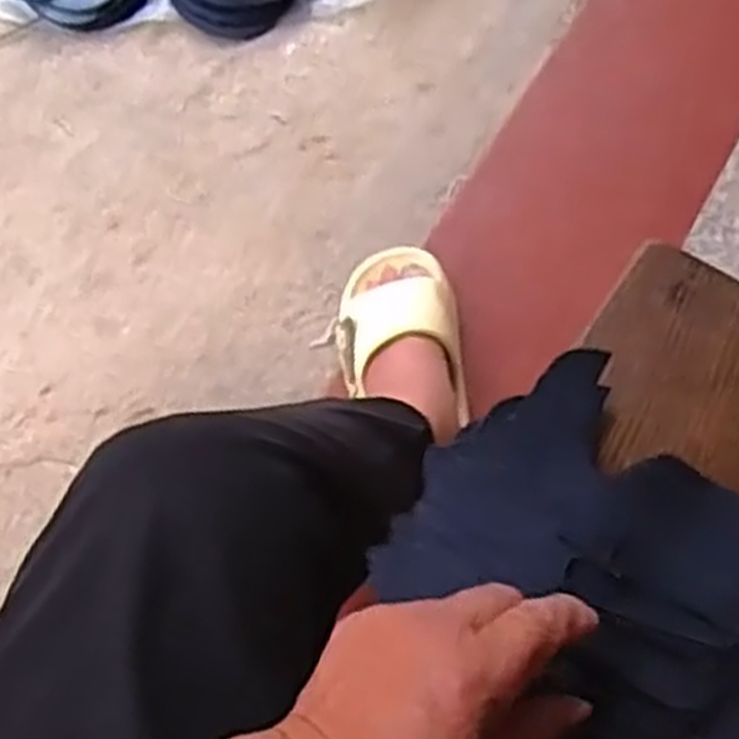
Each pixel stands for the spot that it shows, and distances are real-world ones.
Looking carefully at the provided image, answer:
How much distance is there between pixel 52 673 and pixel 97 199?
2.459 feet

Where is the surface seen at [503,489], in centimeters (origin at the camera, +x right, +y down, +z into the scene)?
(5.7, 5.1, 45.1)

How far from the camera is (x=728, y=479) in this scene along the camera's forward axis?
1.584 ft

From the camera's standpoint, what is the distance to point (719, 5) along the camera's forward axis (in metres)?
1.184

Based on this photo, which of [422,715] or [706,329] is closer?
[422,715]

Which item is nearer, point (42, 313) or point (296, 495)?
point (296, 495)

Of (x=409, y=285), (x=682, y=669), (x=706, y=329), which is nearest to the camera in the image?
(x=682, y=669)

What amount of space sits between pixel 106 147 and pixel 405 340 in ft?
1.493

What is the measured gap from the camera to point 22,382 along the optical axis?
3.271 ft

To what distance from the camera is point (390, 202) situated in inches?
42.05

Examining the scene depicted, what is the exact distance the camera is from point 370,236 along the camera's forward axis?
1.049 meters

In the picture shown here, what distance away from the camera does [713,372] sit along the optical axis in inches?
19.88

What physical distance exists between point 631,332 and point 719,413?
0.056 m

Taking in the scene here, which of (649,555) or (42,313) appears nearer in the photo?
(649,555)

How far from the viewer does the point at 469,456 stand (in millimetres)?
462

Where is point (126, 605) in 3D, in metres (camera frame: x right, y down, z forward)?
(-0.102, 0.099, 0.443)

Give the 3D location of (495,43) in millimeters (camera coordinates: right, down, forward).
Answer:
(149, -387, 1287)

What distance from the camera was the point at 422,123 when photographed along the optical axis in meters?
1.124

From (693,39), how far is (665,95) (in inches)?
4.66

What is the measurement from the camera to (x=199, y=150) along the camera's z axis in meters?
1.141

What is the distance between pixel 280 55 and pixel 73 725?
0.915 m

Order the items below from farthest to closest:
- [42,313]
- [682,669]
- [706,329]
[42,313] > [706,329] > [682,669]

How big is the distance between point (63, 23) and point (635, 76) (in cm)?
62.7
